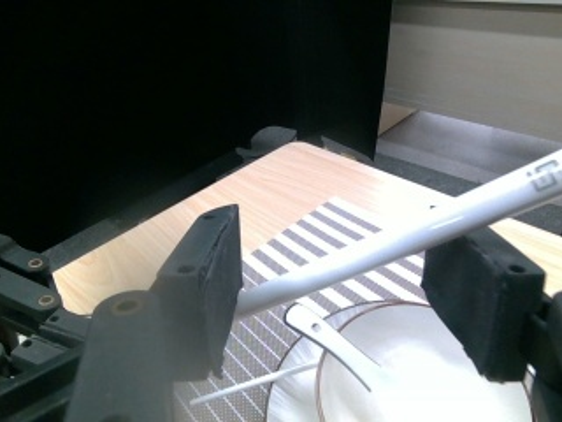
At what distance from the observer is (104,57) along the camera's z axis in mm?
1145

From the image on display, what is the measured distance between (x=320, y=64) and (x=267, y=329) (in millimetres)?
1302

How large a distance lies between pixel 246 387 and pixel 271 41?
60.82 inches

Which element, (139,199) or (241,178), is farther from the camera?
(139,199)

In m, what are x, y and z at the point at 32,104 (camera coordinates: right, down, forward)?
(-0.669, -0.287, 1.058)

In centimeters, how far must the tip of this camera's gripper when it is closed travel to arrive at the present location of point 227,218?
3.3

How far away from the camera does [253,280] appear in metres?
0.388

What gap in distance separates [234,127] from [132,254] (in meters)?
1.248

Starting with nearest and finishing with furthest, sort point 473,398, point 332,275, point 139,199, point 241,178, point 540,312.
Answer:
point 540,312
point 332,275
point 473,398
point 241,178
point 139,199

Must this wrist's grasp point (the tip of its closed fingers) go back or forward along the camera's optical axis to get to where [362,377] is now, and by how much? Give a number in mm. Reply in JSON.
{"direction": "forward", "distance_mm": 116}

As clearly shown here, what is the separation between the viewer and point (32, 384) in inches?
2.58

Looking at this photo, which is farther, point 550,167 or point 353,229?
point 353,229

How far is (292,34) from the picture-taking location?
1473 millimetres

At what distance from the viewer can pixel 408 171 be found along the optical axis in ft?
5.518

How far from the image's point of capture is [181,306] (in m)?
0.071

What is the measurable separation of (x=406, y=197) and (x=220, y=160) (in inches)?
49.75

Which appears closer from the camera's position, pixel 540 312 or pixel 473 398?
pixel 540 312

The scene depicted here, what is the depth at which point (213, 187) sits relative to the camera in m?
0.541

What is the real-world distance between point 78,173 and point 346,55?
0.975 m

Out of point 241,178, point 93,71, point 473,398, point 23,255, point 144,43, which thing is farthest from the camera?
point 144,43

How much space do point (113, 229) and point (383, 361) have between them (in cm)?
133.3

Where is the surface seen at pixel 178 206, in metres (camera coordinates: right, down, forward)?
(-0.136, -0.006, 0.515)

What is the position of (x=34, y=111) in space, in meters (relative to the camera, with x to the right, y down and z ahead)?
(-0.671, -0.271, 1.068)

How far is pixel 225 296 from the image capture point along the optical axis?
87 millimetres

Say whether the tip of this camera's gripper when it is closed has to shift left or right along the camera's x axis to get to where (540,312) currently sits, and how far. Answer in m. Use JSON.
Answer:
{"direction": "right", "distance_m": 0.034}

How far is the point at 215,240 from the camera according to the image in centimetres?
8.3

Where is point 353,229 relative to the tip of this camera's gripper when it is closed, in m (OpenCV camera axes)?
(0.069, 0.015, 0.319)
